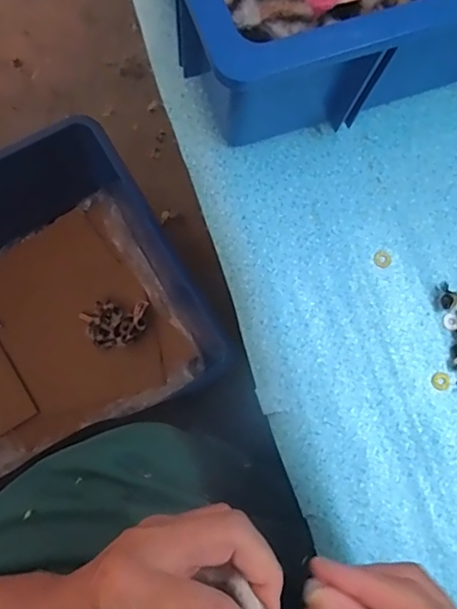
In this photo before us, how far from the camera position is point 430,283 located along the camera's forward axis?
35.7 cm

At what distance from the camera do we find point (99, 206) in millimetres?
1061

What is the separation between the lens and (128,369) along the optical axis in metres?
1.054

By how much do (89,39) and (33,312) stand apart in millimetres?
654

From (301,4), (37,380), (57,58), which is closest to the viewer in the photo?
(301,4)

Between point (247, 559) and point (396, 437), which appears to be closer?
point (247, 559)

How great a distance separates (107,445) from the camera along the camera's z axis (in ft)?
1.424

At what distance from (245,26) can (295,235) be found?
0.432ft

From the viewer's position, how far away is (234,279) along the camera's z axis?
1.186 feet

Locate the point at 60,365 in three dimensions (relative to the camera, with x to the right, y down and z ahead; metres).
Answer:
(-0.338, 0.122, 1.038)

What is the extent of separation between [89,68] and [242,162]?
3.089 ft

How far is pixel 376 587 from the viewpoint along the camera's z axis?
0.247 metres

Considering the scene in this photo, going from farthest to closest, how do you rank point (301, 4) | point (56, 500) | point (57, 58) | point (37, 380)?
1. point (57, 58)
2. point (37, 380)
3. point (56, 500)
4. point (301, 4)

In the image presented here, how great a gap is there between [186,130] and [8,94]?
96.6 centimetres

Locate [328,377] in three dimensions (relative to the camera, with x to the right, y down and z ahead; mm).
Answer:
(65, 48, 340)

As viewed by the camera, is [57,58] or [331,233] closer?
[331,233]

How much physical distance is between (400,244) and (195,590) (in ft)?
0.831

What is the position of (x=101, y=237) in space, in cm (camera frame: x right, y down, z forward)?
(-26.2, -14.0, 107.3)

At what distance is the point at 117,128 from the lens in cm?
116.0

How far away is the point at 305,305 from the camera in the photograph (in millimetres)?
349

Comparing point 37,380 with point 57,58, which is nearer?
point 37,380

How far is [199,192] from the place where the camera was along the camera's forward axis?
372 millimetres

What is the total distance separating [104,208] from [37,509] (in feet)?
2.485
